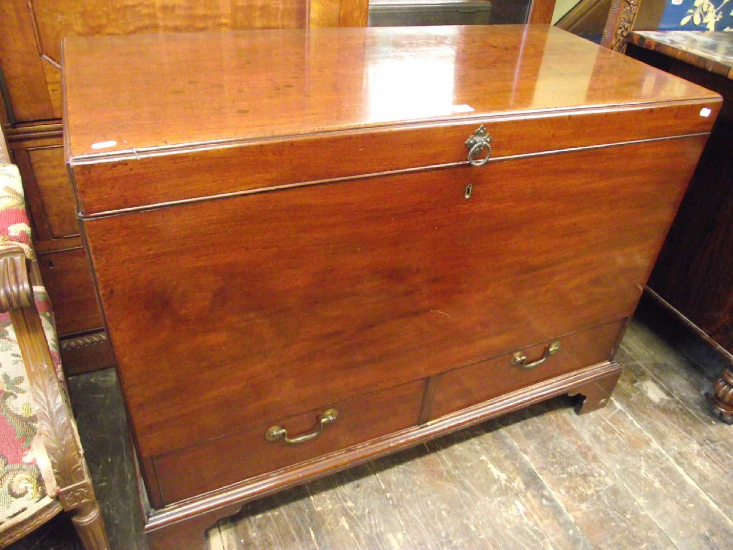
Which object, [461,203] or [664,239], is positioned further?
[664,239]

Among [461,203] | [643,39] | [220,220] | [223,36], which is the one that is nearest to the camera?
[220,220]

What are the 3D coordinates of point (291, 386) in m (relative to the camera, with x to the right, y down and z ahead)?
(-0.12, 0.18, 0.92)

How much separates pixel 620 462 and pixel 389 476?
0.51 meters

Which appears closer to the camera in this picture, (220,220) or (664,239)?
(220,220)

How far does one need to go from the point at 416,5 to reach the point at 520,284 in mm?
720

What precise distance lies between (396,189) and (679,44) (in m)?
0.86

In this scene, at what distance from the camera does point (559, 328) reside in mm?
1140

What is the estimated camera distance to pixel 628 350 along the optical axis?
1.56 metres

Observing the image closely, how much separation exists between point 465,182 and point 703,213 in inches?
31.6

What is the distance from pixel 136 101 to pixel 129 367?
0.35 metres

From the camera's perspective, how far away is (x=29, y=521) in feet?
2.40

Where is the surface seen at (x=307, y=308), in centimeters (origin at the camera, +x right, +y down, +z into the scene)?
(-9, 5, 85)

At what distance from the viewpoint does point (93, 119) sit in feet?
2.29

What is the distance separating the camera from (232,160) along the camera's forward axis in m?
0.68

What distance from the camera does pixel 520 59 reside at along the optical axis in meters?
1.03

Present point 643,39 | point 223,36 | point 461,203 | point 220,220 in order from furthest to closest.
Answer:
point 643,39 > point 223,36 > point 461,203 > point 220,220

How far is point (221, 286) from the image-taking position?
0.77m

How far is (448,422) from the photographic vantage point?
3.82ft

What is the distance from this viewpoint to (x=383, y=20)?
1.28 metres

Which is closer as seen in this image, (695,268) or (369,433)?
(369,433)

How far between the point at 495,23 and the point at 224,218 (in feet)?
3.32

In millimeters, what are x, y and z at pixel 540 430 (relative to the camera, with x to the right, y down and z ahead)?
(399, 355, 1323)
